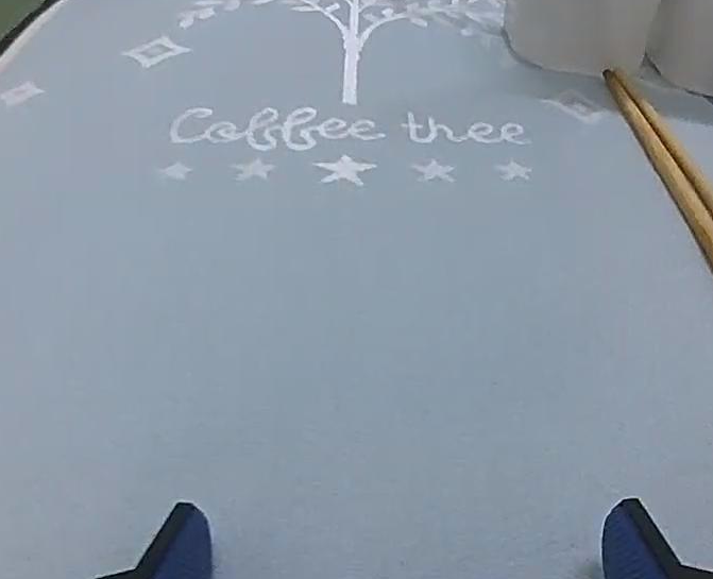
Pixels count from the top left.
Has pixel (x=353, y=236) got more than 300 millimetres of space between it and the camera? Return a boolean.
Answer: false
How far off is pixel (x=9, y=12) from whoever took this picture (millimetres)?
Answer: Roughly 1438 millimetres from the viewpoint.
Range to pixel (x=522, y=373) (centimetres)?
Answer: Its depth is about 15.4 centimetres.
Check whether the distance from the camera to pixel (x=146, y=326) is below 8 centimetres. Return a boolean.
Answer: false
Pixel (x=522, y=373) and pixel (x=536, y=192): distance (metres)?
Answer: 0.077 metres
